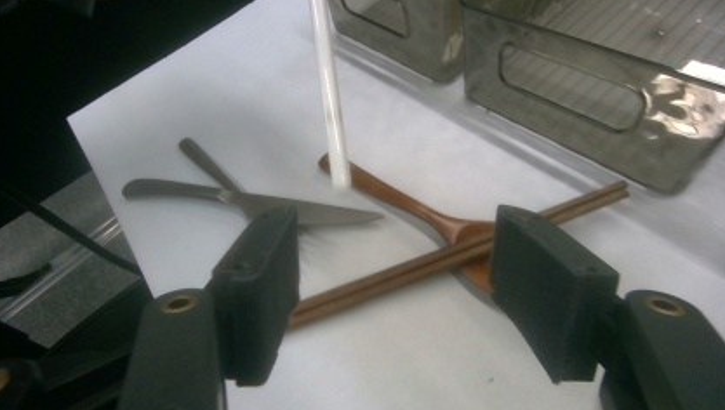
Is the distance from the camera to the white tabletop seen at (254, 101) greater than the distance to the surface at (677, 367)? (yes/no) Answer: yes
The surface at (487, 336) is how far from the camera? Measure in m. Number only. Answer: 0.194
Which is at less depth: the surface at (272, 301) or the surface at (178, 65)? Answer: surface at (272, 301)
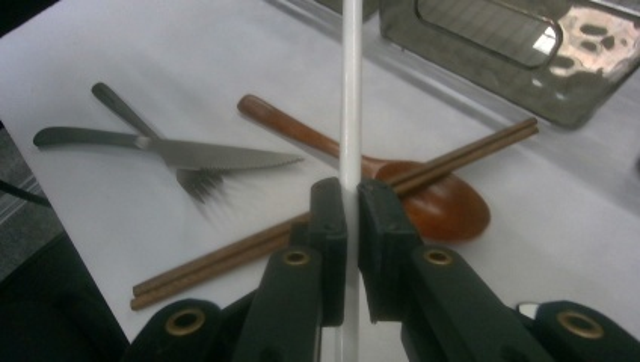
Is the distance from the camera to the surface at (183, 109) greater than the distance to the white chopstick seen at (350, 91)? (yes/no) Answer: yes
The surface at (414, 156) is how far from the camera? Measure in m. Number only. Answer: 0.205
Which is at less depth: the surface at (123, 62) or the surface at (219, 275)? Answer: surface at (219, 275)
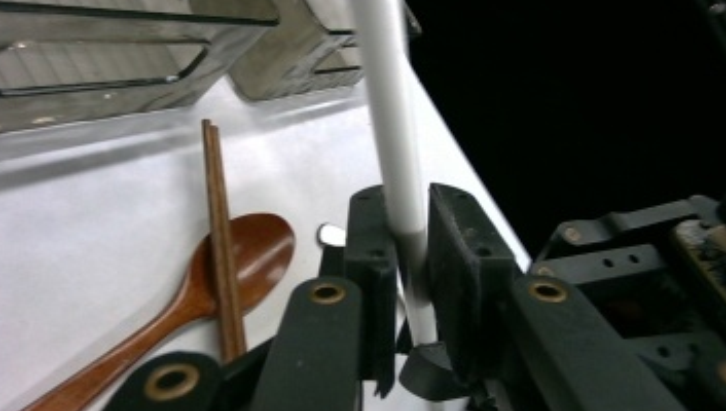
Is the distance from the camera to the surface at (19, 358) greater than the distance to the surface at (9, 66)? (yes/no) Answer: no
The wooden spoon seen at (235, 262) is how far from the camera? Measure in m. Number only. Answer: 0.210
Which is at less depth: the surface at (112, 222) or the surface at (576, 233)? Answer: surface at (576, 233)
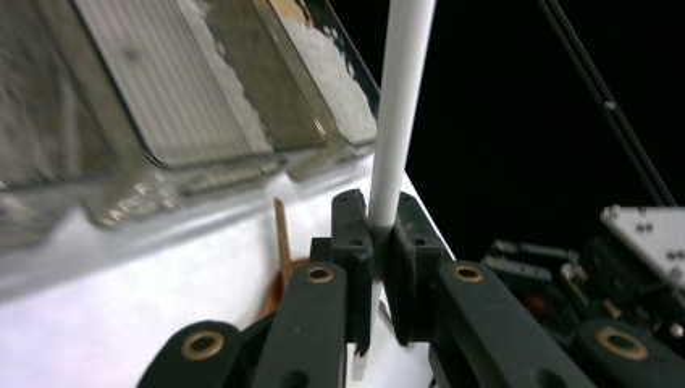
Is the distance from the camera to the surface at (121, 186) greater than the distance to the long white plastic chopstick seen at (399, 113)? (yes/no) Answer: yes
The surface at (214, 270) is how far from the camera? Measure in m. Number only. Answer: 0.243
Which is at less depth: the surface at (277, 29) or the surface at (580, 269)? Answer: surface at (580, 269)
